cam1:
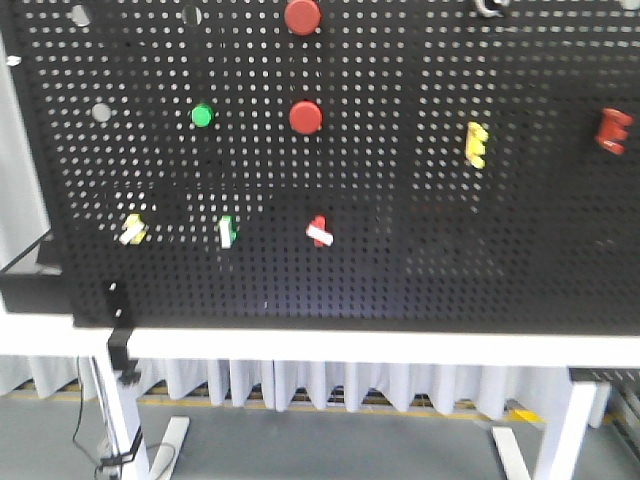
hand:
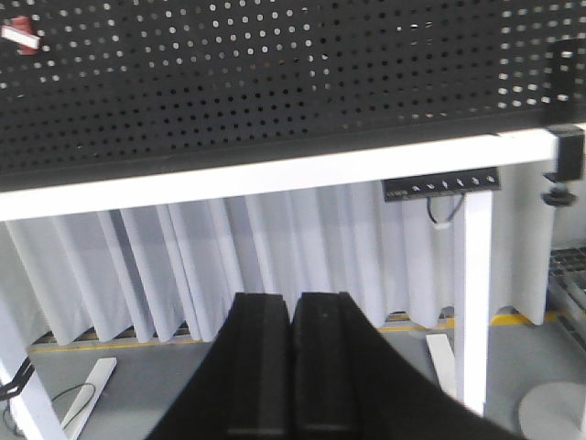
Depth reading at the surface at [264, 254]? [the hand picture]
Around 53.9 in
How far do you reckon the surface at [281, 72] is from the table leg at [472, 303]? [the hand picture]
Around 25.2 in
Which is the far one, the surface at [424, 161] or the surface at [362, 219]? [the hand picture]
The surface at [362, 219]
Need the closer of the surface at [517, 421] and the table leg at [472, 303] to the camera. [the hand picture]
The table leg at [472, 303]
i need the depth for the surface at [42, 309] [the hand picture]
Around 60.5 in
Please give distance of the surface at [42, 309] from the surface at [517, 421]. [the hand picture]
Around 57.7 in
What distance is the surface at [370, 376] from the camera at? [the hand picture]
Around 3.2 in
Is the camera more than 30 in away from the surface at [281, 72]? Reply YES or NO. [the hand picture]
NO
